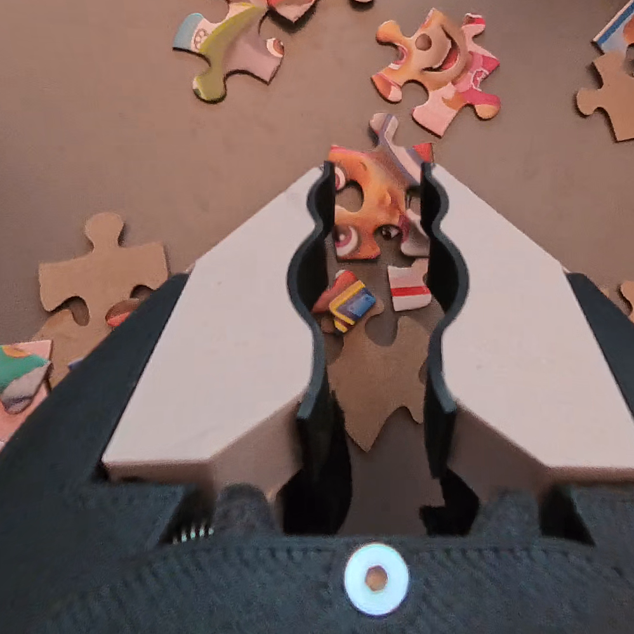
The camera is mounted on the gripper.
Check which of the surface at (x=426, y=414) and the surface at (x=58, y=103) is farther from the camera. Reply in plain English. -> The surface at (x=58, y=103) is further away.
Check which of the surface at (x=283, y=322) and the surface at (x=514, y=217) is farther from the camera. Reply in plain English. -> The surface at (x=514, y=217) is further away.
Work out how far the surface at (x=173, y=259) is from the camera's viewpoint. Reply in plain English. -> 0.160 metres or so.
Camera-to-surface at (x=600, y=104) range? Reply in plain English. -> Maybe 0.170 metres.
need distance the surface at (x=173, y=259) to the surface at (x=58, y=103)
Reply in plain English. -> My estimate is 0.061 metres.
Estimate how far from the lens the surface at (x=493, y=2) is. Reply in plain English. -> I'd say 0.171 metres.
